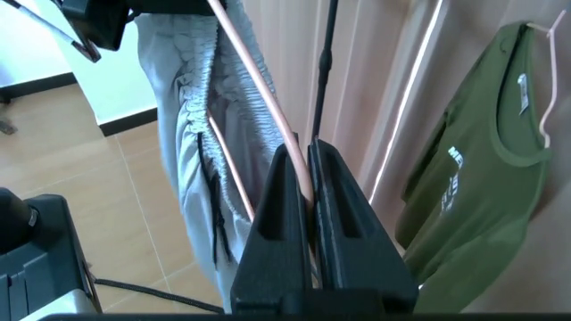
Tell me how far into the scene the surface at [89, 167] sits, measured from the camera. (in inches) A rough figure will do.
about 63 in
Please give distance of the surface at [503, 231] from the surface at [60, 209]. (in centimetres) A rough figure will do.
about 65 cm
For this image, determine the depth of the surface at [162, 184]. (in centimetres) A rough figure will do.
about 150 cm
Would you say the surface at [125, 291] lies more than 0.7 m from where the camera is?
yes
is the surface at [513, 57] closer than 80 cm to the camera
yes
